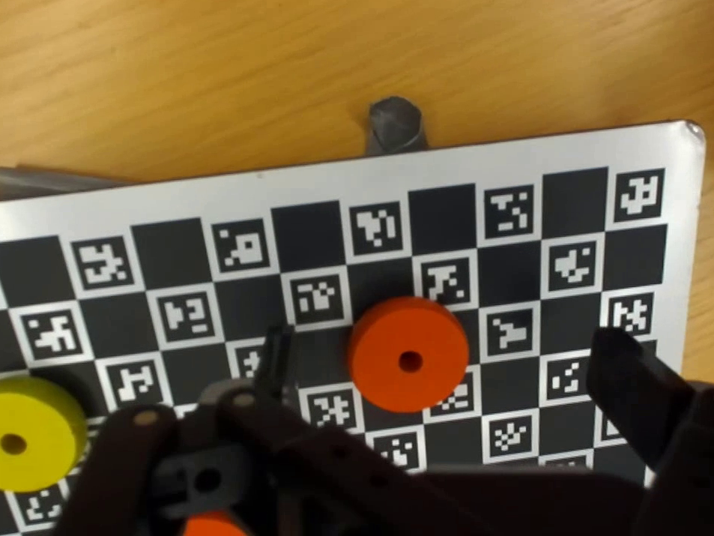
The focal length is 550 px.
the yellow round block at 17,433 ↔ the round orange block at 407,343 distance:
5 in.
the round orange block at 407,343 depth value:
6 in.
